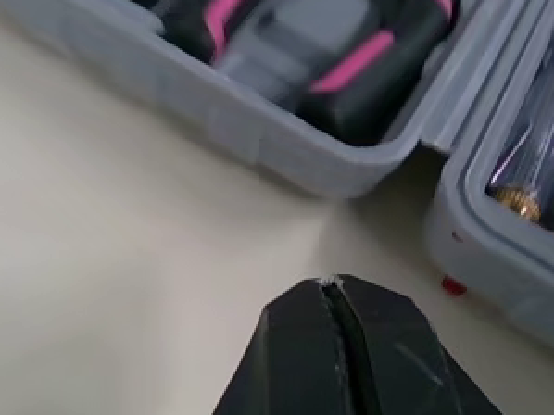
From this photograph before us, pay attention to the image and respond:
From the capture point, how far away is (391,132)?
0.507 ft

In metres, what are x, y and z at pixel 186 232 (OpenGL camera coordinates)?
(-0.020, -0.006, -0.160)

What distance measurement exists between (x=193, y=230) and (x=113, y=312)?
27 mm

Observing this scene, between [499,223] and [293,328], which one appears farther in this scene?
[499,223]

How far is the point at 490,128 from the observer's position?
0.511 ft

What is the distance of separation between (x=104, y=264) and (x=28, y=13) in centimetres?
5.7

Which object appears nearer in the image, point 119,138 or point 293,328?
point 293,328

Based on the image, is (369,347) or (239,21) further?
(239,21)

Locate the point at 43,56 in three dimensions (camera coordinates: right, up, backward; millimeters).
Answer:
(-57, 37, -180)

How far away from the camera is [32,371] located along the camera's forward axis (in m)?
0.13

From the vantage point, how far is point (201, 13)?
15.7 centimetres

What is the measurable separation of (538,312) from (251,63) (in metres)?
0.08

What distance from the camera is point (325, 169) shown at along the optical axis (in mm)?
147

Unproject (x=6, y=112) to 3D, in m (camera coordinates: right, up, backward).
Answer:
(-0.062, 0.022, -0.168)

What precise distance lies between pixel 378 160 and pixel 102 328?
0.207ft

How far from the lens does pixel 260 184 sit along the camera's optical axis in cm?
17.2

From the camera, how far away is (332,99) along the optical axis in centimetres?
15.0

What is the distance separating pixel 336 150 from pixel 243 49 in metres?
0.04

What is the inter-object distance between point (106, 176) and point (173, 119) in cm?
2.4

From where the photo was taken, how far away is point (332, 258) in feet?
0.54

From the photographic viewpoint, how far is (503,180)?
156 mm
